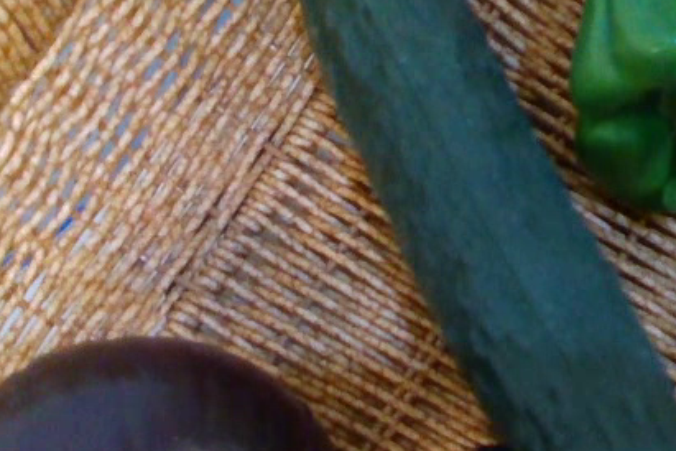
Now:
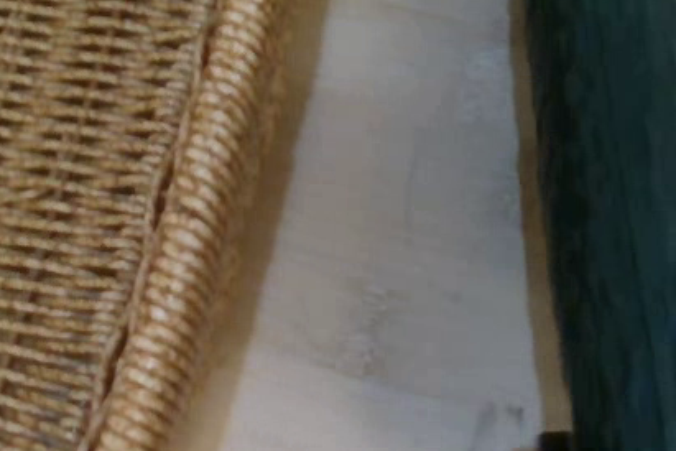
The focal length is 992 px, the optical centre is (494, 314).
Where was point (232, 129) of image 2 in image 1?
out of view
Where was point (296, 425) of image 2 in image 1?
out of view
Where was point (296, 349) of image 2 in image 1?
out of view
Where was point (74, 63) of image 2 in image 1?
out of view
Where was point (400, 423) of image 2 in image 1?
out of view
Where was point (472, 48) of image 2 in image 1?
out of view
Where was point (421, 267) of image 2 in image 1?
out of view
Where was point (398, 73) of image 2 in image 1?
out of view
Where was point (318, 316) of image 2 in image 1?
out of view
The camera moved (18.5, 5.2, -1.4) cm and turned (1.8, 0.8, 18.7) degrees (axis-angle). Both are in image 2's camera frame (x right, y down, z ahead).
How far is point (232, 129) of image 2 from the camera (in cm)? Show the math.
In image 1: out of view, so can't triangulate
Depth by eye ≈ 17.7 cm
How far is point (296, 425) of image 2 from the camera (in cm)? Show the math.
In image 1: out of view, so can't triangulate
Depth by eye ≈ 23.6 cm
